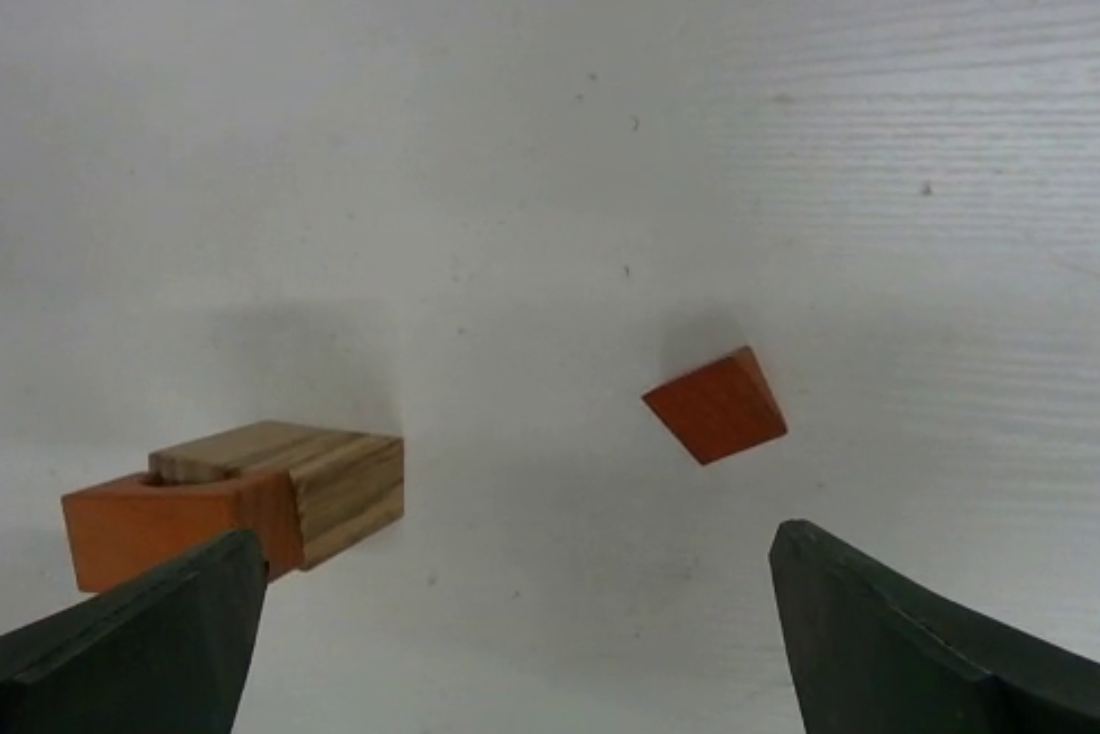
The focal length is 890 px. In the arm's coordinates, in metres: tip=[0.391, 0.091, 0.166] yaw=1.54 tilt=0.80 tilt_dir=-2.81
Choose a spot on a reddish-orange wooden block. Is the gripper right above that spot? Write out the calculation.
Reddish-orange wooden block: pixel (719, 411)
Where the gripper would land: (676, 438)
Offset right in the picture: about 0.014 m
Offset up in the picture: about 0.008 m
Picture right, in the arm's axes = (cos(yaw), sin(yaw)) = (cos(1.54), sin(1.54)) = (0.031, 1.000)
Picture up, in the arm's axes = (-sin(yaw), cos(yaw)) = (-1.000, 0.031)
Move = offset right * picture right + offset up * picture up = 0.014 * (0.031, 1.000) + 0.008 * (-1.000, 0.031) = (-0.008, 0.014) m
Goal = tip + move = (0.391, 0.091) + (-0.008, 0.014) = (0.383, 0.105) m
Distance to move = sqrt((-0.008)^2 + 0.014^2) = 0.016 m
Lined up (within 0.02 m)? 0.016 < 0.02, so yes
